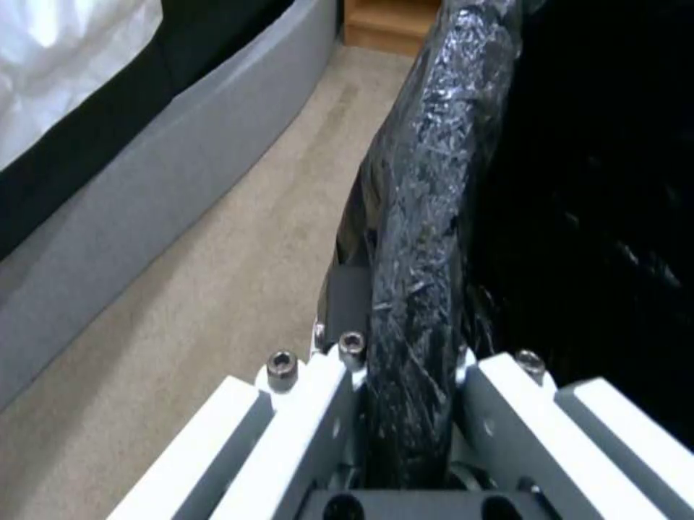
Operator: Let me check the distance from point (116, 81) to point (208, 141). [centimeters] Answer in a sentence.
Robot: The distance separating point (116, 81) and point (208, 141) is roughly 19.4 cm.
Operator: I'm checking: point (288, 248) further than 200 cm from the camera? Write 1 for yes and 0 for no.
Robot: 0
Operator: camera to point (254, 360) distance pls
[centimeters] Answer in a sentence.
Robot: The z-distance from the camera to point (254, 360) is 57.4 cm.
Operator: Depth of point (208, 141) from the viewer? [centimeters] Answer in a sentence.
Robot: The camera is separated from point (208, 141) by 70.8 cm.
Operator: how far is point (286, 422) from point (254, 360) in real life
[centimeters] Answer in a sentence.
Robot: The straight-line distance between point (254, 360) and point (286, 422) is 53.0 cm.
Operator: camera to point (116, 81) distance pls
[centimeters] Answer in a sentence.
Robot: The photo places point (116, 81) at a depth of 52.8 cm.
